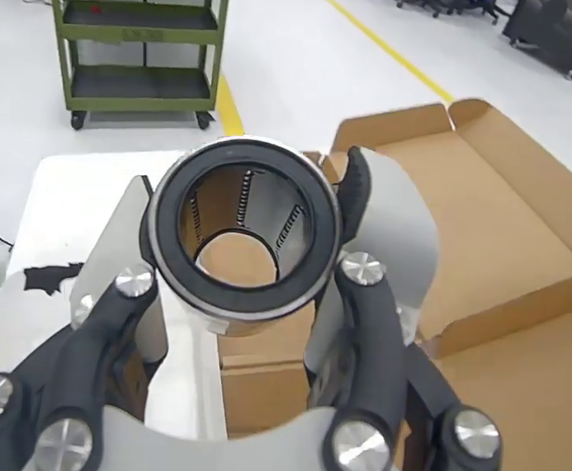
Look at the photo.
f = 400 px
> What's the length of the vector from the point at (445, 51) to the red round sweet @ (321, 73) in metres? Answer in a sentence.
I don't see a red round sweet.
